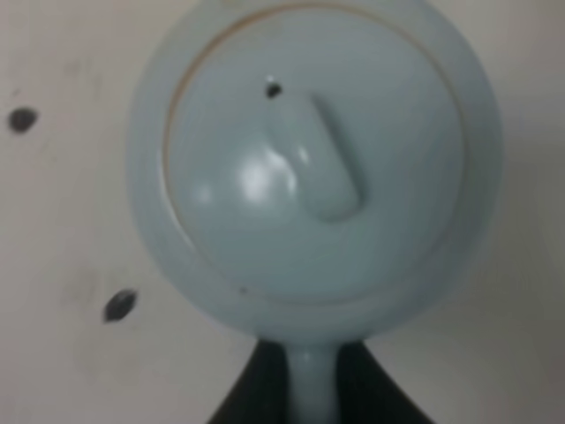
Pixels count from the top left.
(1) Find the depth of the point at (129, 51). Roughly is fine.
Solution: roughly 0.21 meters
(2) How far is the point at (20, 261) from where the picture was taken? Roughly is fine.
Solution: roughly 0.22 meters
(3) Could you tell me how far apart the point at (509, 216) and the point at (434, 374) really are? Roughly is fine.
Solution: roughly 0.08 meters
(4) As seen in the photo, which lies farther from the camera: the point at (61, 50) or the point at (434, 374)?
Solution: the point at (434, 374)
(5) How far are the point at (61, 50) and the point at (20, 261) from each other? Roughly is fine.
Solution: roughly 0.08 meters
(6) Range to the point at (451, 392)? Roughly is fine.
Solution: roughly 0.26 meters
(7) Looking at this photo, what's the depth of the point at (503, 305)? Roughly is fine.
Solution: roughly 0.26 meters
